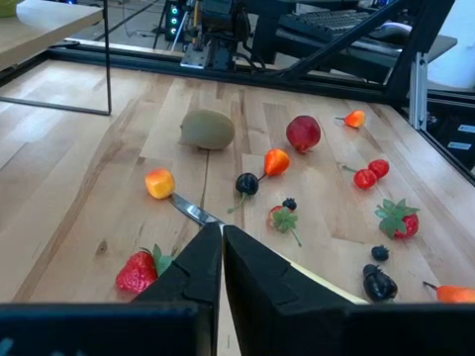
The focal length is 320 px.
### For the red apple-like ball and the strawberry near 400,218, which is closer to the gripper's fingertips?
strawberry

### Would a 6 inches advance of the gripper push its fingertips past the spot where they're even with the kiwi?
Nope

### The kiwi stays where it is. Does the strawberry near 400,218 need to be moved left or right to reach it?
left

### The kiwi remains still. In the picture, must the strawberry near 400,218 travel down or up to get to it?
up

